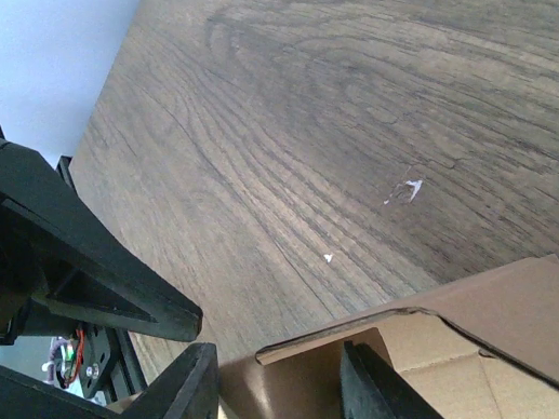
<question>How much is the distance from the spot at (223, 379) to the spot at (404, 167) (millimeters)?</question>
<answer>163 mm</answer>
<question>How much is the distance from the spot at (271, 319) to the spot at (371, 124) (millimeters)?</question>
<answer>134 mm</answer>
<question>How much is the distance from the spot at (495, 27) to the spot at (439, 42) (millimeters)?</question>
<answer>28 mm</answer>
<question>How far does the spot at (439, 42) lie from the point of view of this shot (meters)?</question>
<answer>0.225 m</answer>
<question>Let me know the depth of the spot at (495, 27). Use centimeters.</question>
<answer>20.4 cm</answer>
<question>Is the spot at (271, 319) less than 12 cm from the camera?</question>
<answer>no</answer>
